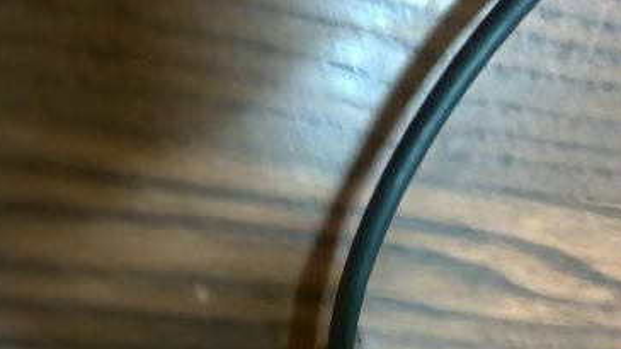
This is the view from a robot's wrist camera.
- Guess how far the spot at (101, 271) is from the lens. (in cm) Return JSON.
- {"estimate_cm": 8.6}
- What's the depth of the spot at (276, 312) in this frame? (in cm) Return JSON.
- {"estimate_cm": 9.2}
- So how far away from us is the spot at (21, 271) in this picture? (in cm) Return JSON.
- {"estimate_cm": 8.5}
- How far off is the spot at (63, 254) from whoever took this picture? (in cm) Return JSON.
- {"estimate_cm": 8.5}
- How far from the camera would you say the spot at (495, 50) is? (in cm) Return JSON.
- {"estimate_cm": 8.2}
